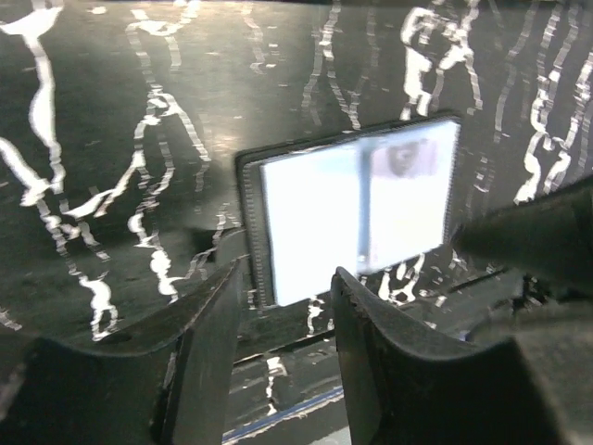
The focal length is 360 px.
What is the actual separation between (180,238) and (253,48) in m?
0.102

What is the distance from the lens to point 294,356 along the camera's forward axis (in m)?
0.276

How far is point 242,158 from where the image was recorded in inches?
7.50

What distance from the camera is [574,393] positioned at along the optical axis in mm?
31

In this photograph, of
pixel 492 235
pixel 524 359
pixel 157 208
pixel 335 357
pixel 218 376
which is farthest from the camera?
pixel 335 357

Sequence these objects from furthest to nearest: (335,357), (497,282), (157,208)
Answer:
(497,282) > (335,357) > (157,208)

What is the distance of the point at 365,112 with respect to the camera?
8.40 inches

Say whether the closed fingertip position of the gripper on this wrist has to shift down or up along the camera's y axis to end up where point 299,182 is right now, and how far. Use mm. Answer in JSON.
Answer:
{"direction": "up", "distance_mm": 43}

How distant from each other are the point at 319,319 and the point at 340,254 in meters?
0.060

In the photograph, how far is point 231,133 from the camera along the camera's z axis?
0.600ft

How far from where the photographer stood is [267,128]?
190 mm

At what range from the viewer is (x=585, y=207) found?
0.481 ft

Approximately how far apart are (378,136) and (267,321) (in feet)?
0.457

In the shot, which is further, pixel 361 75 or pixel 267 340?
pixel 267 340

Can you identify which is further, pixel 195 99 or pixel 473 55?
pixel 473 55

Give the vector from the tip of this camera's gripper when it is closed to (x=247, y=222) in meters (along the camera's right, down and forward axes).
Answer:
(-0.022, -0.020, 0.058)

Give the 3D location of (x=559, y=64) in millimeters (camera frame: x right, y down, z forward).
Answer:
(204, -121, 271)

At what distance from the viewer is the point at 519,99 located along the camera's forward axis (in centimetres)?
26.8

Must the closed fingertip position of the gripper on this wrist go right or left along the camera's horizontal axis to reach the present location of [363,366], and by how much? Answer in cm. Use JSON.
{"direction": "right", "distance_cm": 1.9}

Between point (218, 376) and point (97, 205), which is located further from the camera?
point (97, 205)

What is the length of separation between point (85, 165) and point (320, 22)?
0.429 feet

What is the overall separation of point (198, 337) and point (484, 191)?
0.281 metres

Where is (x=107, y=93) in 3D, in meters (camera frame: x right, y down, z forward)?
(-0.077, -0.056, 0.153)

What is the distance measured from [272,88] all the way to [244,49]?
23 millimetres

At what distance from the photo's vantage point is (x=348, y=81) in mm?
200

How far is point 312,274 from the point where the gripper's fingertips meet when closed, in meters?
0.088

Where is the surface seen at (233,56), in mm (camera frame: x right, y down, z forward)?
(-26, -79, 169)
